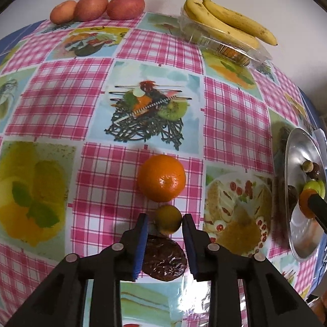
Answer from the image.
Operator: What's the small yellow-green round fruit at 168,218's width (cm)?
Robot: 2.2 cm
